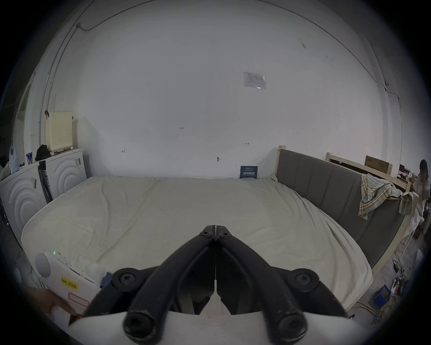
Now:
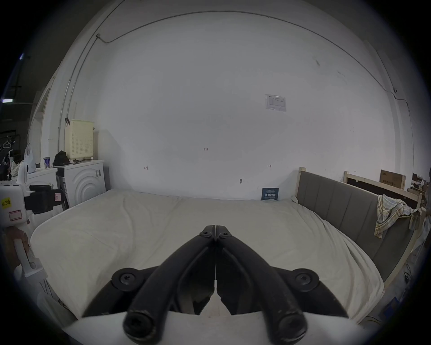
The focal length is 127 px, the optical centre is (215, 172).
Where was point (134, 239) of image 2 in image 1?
[109, 221]
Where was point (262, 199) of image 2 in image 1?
[241, 177]
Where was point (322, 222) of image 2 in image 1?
[301, 200]
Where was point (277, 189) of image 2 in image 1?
[256, 167]
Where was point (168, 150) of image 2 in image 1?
[144, 131]
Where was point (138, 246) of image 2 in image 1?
[112, 228]
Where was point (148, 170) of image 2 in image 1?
[126, 153]
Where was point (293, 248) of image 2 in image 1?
[269, 226]
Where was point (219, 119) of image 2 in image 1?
[195, 97]
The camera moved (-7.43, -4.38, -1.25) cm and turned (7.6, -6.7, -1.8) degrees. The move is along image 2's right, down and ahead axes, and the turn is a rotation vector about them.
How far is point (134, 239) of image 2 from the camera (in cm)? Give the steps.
Match in image 1: (109, 221)
Lens distortion: too large to triangulate
Estimated depth: about 49.8 cm
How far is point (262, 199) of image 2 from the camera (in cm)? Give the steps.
Match in image 1: (241, 177)
Lens distortion: small
Without the rotation = (241, 177) rotated by (-7.6, 6.7, 1.8) degrees = (257, 196)
Parallax in x = 257 - 262 = -5 px, too small to triangulate
Estimated depth: about 120.2 cm
